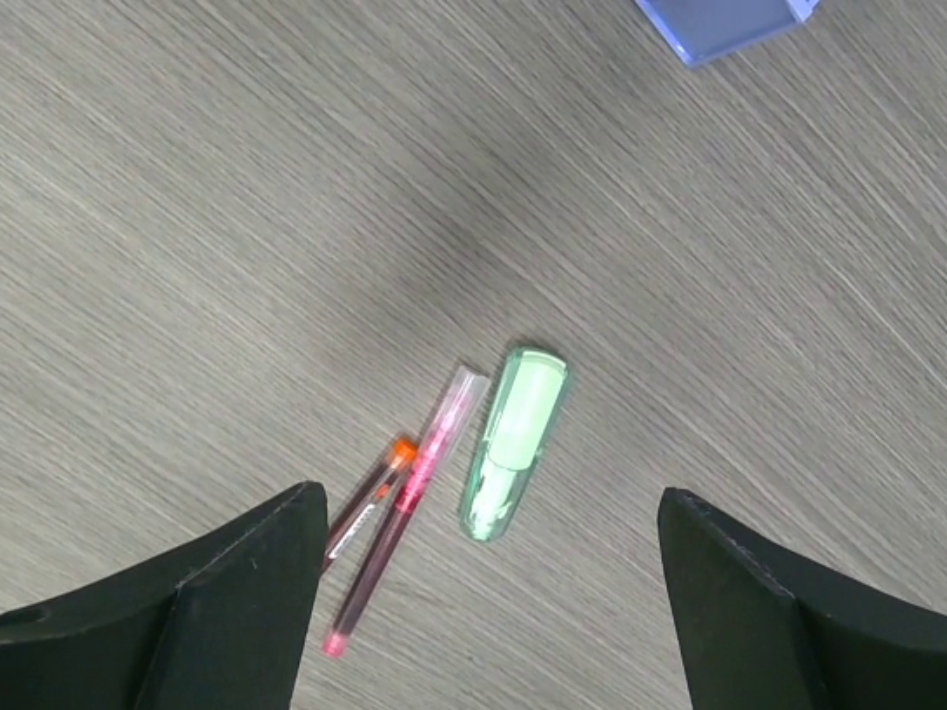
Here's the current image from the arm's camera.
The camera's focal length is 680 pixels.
Tell me if the tool tip is pointed at the light blue box at 702,30 with no more than 4 cm of miss.
Answer:
nope
lateral offset of the green eraser at 537,375 from the gripper fingers?
Answer:
right: 1.6 cm
tcp to the light blue box at 702,30 along the approach axis, how far
Answer:
16.9 cm
